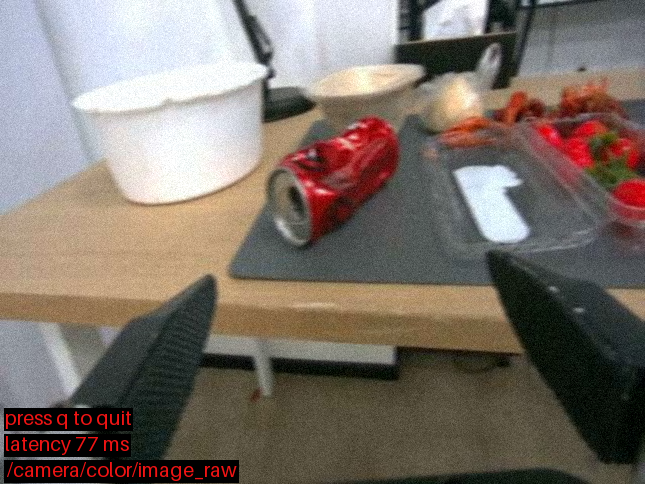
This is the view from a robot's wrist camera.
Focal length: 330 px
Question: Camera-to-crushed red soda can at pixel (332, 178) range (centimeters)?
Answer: 28.3

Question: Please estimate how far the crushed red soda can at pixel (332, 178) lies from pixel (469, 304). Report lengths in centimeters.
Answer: 13.2

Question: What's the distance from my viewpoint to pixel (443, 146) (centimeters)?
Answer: 40.2

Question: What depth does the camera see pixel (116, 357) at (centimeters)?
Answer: 7.7

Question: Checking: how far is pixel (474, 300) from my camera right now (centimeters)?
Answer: 22.3

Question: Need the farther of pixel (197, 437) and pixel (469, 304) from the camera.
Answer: pixel (197, 437)

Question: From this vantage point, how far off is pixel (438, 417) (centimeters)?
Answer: 101.7

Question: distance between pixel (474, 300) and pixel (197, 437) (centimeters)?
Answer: 107.6

